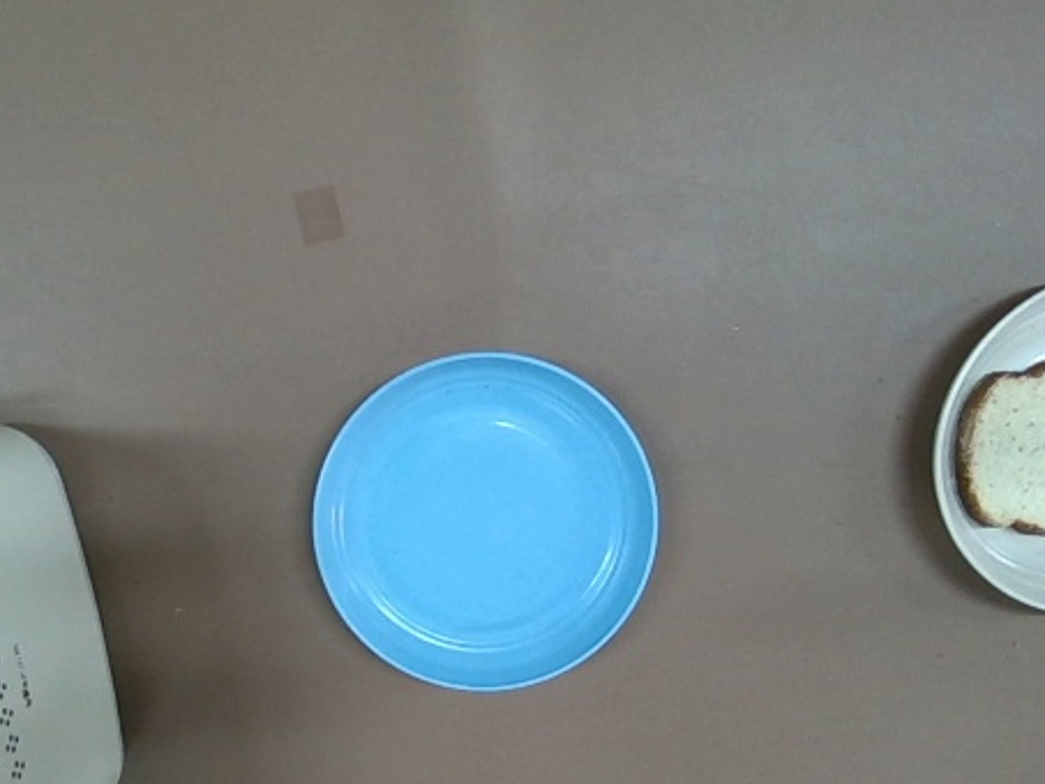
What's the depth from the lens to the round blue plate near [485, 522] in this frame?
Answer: 0.532 metres
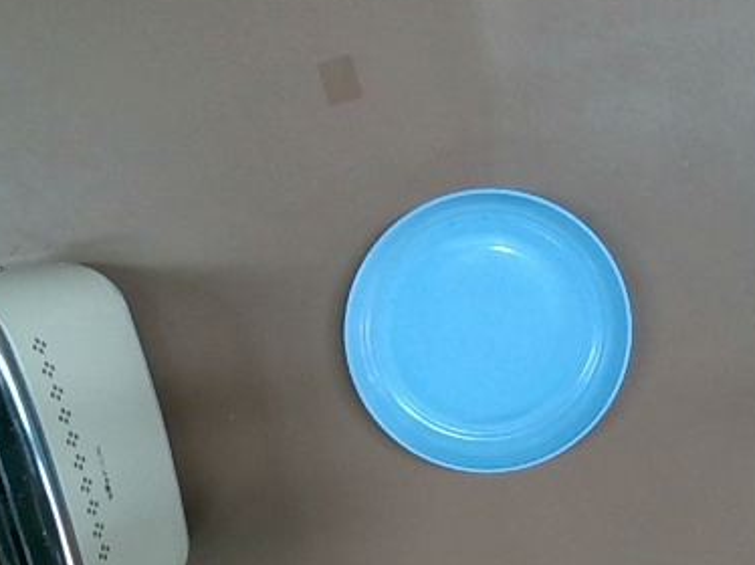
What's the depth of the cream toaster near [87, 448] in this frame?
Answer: 0.430 metres
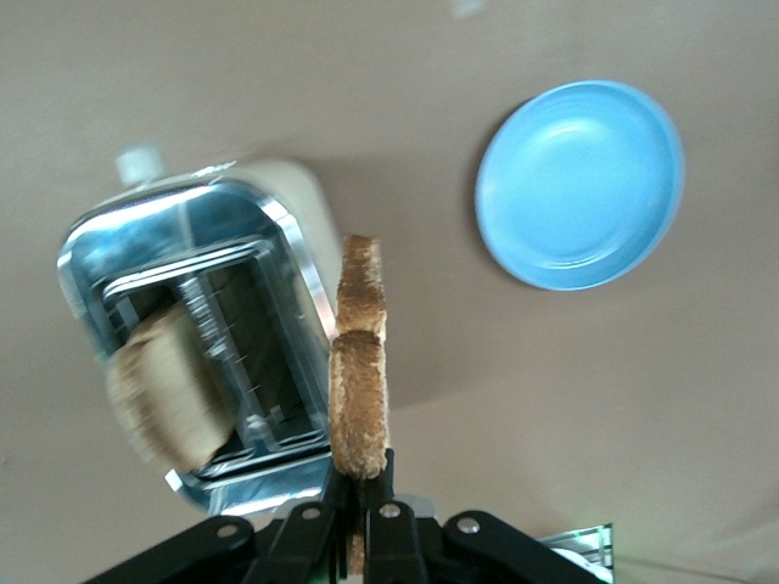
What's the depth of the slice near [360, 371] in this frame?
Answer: 0.139 metres
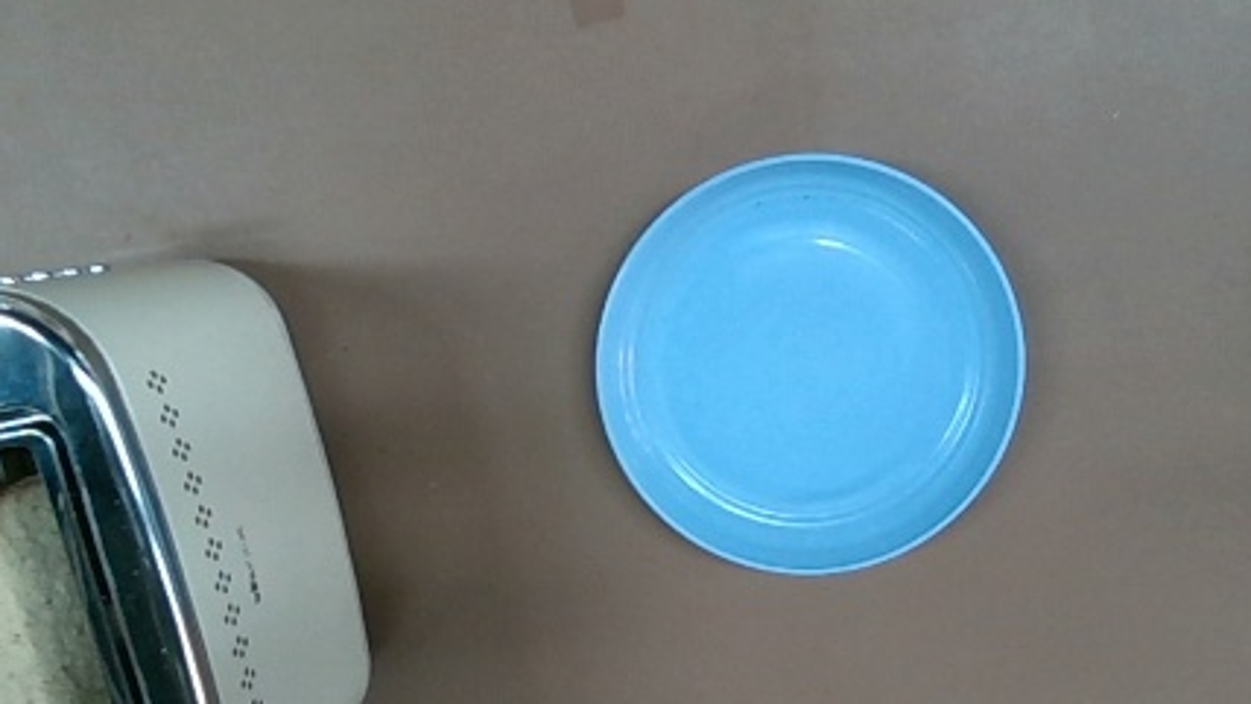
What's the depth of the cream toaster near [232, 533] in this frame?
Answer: 0.440 metres
